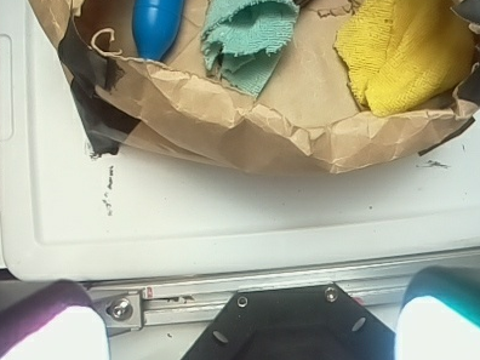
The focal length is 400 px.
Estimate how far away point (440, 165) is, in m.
0.280
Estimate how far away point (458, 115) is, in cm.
19.1
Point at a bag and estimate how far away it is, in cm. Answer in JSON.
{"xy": [234, 115], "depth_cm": 17.9}
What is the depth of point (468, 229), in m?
0.276
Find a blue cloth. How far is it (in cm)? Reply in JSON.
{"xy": [251, 30], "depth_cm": 26.6}
